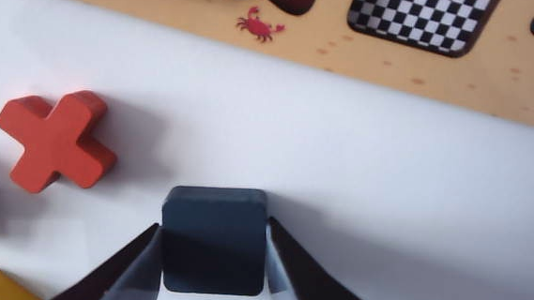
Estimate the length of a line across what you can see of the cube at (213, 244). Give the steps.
Physical span ≈ 3.0 cm
Opposite edges: (211, 293), (216, 188)
Span in pixels = √((216 - 211)² + (293 - 188)²) = 105 px
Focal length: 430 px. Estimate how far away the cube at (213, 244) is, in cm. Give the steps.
Depth = focal length · physical span / span in pixels = 430 · 3.0 / 105 = 12.3 cm
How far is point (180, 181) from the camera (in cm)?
13.8
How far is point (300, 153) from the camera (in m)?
0.134
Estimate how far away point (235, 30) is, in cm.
11.8
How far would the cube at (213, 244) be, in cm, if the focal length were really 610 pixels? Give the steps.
Depth = focal length · physical span / span in pixels = 610 · 3.0 / 105 = 17.4 cm
